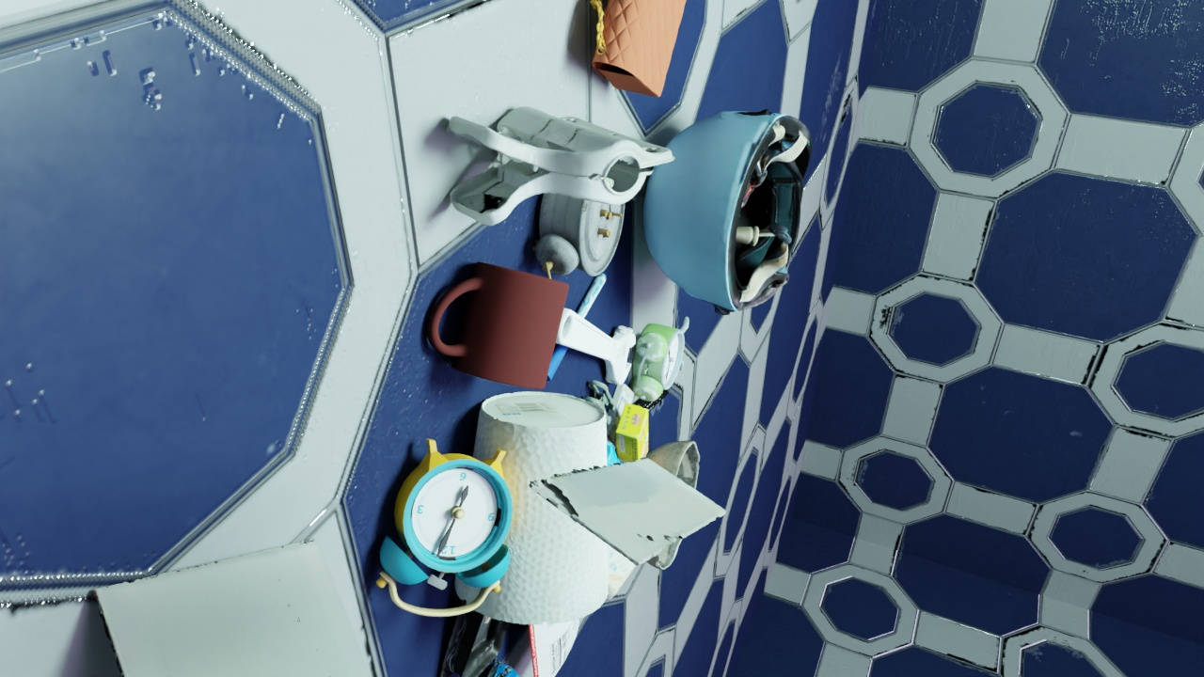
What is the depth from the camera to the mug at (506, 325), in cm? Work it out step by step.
Opposite edges: (431, 313), (555, 343)
Real span across the view ≈ 9.6 cm
Apparent span = sqrt((555 - 431)^2 + (343 - 313)^2) = 128 px
Focal length ≈ 860 px
Distance = focal length * real span / apparent span = 860 * 9.6 / 128 = 64.5 cm
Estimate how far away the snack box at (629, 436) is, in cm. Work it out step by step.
Opposite edges: (630, 403), (630, 461)
Real span across the view ≈ 7.2 cm
Apparent span = 461 - 403 = 58 px
Distance = focal length * real span / apparent span = 860 * 7.2 / 58 = 106.8 cm
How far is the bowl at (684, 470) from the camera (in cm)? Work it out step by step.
Opposite edges: (663, 444), (667, 568)
Real span across the view ≈ 16.8 cm
Apparent span = sqrt((667 - 663)^2 + (568 - 444)^2) = 124 px
Distance = focal length * real span / apparent span = 860 * 16.8 / 124 = 116.5 cm
